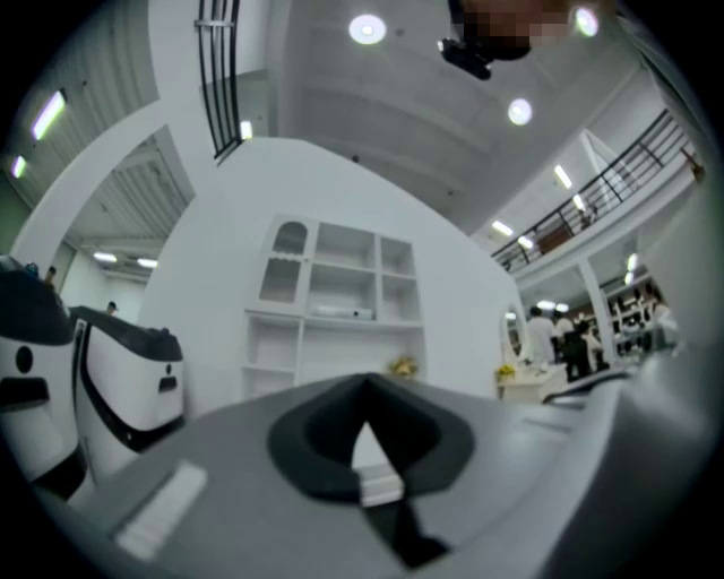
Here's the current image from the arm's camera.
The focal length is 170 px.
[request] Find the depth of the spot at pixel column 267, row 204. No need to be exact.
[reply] 1.3 meters.
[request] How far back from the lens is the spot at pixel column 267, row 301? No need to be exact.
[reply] 0.8 meters.
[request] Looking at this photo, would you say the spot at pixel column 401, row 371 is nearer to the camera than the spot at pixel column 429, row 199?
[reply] Yep.
